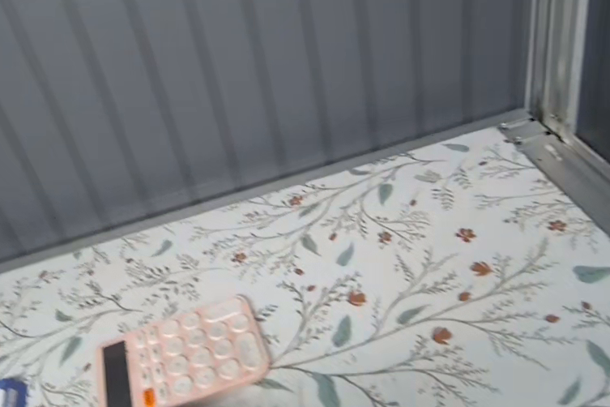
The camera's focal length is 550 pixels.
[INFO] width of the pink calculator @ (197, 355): 78 mm.
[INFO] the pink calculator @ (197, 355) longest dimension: 143 mm.
